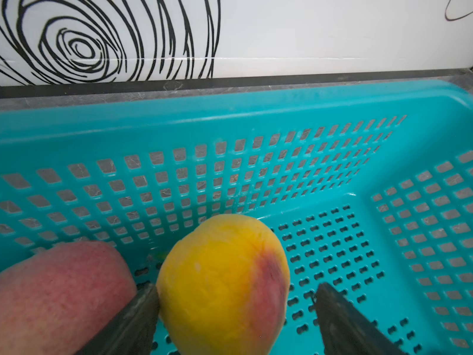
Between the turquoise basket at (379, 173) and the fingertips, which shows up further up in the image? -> The turquoise basket at (379, 173)
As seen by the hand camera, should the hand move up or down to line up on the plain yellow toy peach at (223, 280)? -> Up
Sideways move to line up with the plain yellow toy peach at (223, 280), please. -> Left by 0.6cm
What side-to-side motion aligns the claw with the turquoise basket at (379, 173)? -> Right by 13.6cm
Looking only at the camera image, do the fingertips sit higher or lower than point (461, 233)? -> Lower
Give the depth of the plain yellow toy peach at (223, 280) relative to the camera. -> About 8.8cm
